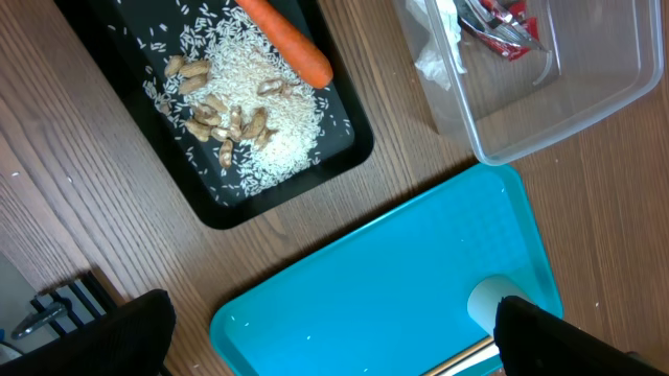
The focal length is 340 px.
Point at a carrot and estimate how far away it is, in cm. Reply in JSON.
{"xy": [307, 61], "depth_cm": 31.1}
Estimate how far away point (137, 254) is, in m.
0.362
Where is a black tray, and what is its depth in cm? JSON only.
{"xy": [224, 209], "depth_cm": 36.0}
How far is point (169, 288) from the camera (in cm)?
37.9
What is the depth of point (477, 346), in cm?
47.8
